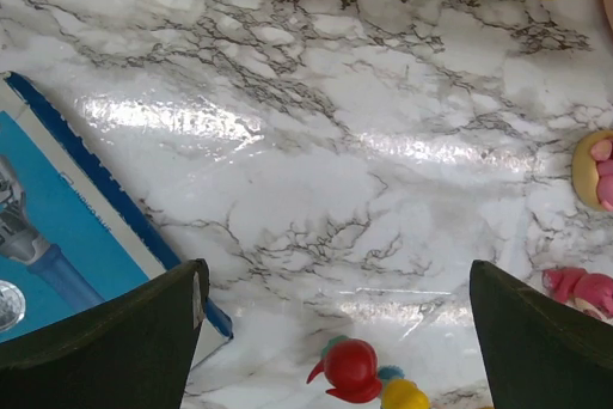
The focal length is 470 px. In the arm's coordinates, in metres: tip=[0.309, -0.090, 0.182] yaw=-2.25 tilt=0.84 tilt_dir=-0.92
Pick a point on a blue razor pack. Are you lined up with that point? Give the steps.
Blue razor pack: at (62, 243)
Where the gripper would land, going straight down: (283, 225)
Offset right in the picture ≈ -0.124 m
Offset up in the picture ≈ -0.005 m
Picture right, in the arm's axes = (cos(yaw), sin(yaw)) = (cos(-2.25), sin(-2.25)) = (-0.628, -0.778)
Picture up, in the arm's axes = (-sin(yaw), cos(yaw)) = (0.778, -0.628)
Move = offset right * picture right + offset up * picture up = -0.124 * (-0.628, -0.778) + (-0.005) * (0.778, -0.628) = (0.074, 0.100) m
Target = tip + move = (0.309, -0.090) + (0.074, 0.100) = (0.383, 0.010) m
Length of the move = sqrt(0.074^2 + 0.100^2) = 0.124 m
Lined up (within 0.02 m)? 0.124 >= 0.02, so no
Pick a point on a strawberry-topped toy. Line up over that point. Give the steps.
Strawberry-topped toy: at (612, 162)
Where the gripper would land, going straight down: (283, 225)
Offset right in the picture ≈ 0.228 m
Offset up in the picture ≈ 0.042 m
Picture right, in the arm's axes = (cos(yaw), sin(yaw)) = (cos(-2.25), sin(-2.25)) = (-0.628, -0.778)
Picture up, in the arm's axes = (-sin(yaw), cos(yaw)) = (0.778, -0.628)
Move = offset right * picture right + offset up * picture up = 0.228 * (-0.628, -0.778) + 0.042 * (0.778, -0.628) = (-0.111, -0.204) m
Target = tip + move = (0.309, -0.090) + (-0.111, -0.204) = (0.198, -0.294) m
Length of the move = sqrt((-0.111)^2 + (-0.204)^2) = 0.232 m
Already lined up (within 0.02 m)? 0.232 >= 0.02, so no
